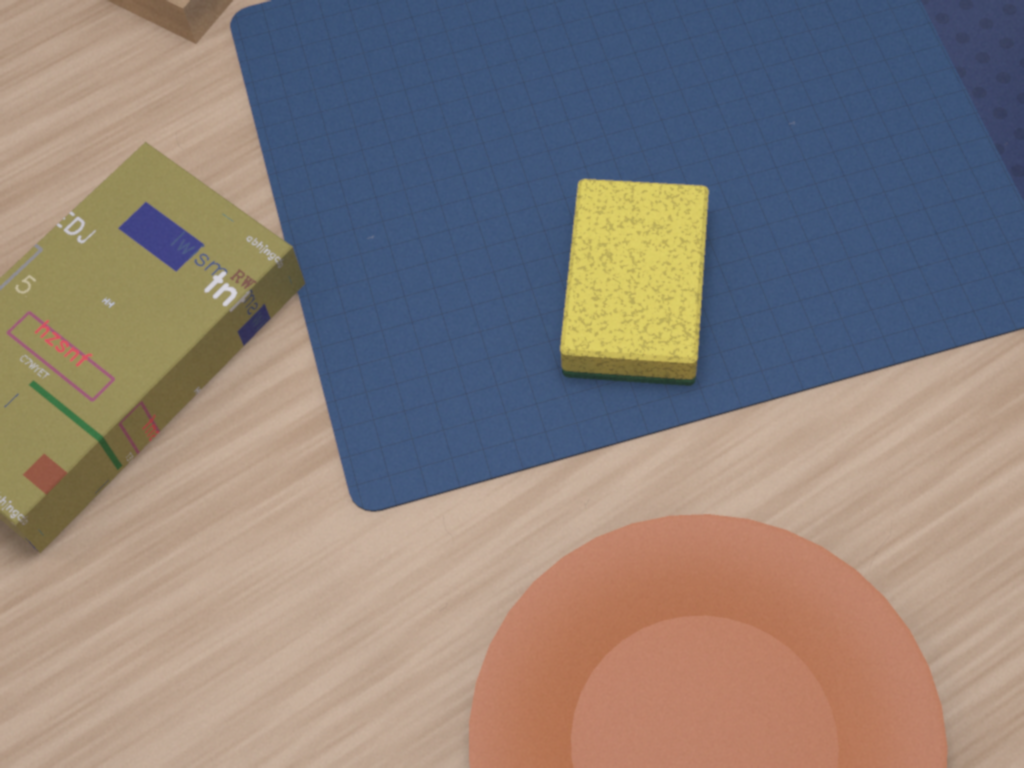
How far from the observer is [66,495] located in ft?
2.428

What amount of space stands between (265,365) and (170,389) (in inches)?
2.01

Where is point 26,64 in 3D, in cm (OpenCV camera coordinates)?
(-26.1, -17.1, 88.3)

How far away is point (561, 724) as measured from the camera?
2.287 feet

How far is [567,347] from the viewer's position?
0.753 metres

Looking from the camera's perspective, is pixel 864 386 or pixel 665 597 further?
pixel 864 386

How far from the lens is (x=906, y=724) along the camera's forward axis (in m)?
0.680

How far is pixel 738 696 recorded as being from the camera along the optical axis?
700 mm

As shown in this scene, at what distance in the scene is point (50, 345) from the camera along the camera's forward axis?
75.9cm

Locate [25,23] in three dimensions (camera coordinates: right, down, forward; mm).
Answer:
(-265, -196, 896)

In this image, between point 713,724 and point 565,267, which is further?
point 565,267

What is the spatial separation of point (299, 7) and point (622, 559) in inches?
14.33

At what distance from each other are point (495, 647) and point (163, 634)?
15.1 centimetres

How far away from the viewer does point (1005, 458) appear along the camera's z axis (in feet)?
2.446

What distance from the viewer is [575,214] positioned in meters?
0.787

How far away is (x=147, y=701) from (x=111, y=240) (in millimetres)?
219

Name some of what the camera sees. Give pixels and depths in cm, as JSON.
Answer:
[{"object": "box", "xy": [122, 331], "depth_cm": 76.0}]

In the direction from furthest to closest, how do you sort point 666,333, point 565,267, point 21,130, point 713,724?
1. point 21,130
2. point 565,267
3. point 666,333
4. point 713,724
